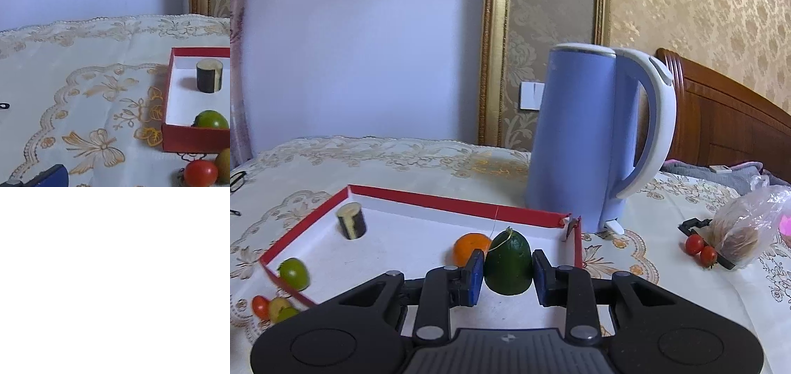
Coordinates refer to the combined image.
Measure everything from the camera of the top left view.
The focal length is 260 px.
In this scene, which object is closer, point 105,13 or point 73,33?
point 73,33

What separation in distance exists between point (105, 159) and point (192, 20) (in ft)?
1.594

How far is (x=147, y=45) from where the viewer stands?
489mm

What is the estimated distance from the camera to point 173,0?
940 mm

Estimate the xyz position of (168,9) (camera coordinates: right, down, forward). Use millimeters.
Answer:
(198, -326, 957)

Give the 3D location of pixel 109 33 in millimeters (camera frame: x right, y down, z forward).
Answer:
(-15, -133, 575)

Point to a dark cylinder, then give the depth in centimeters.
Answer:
(209,75), 30.8 centimeters

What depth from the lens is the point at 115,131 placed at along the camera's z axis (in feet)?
0.922

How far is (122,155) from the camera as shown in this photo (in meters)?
0.250

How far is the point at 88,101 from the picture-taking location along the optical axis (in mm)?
344

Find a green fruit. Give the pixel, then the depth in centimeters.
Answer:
[212,120], 23.1 centimeters

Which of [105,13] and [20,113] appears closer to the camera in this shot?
[20,113]

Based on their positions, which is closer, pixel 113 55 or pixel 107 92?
pixel 107 92

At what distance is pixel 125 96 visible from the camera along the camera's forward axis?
340 mm

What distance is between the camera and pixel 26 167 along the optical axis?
9.95 inches

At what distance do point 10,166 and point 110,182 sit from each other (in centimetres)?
11.4

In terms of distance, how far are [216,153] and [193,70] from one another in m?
0.174

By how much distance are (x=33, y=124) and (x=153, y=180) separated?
172mm

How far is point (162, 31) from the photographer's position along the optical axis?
1.760ft
